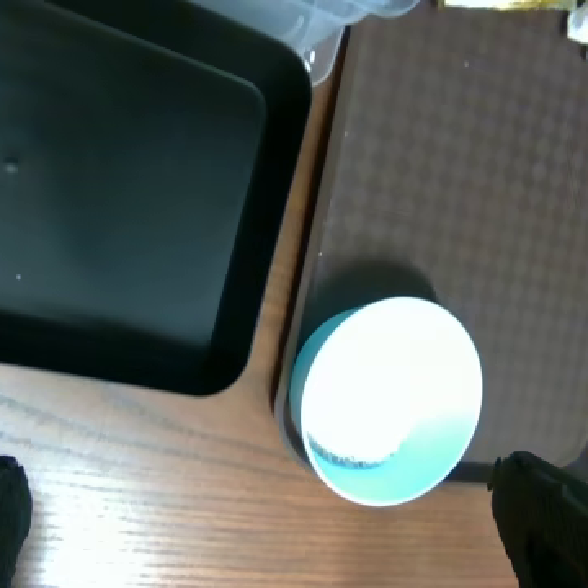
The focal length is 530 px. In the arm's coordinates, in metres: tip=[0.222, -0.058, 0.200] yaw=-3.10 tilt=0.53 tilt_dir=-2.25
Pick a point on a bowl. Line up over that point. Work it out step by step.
Bowl: pixel (387, 397)
Spot straight below the gripper: (116, 333)
Error right in the picture ≈ 0.164 m
Error up in the picture ≈ -0.045 m
Picture right, in the arm's axes = (cos(yaw), sin(yaw)) = (cos(-3.10), sin(-3.10)) = (-0.999, -0.042)
Picture up, in the arm's axes = (-sin(yaw), cos(yaw)) = (0.042, -0.999)
Move = error right × picture right + error up × picture up = 0.164 × (-0.999, -0.042) + (-0.045) × (0.042, -0.999) = (-0.166, 0.038) m
Goal = tip + move = (0.222, -0.058) + (-0.166, 0.038) = (0.056, -0.020) m
Length of the move = √((-0.166)² + 0.038²) = 0.170 m
Lined up before moving (within 0.02 m)? 0.170 ≥ 0.02, so no
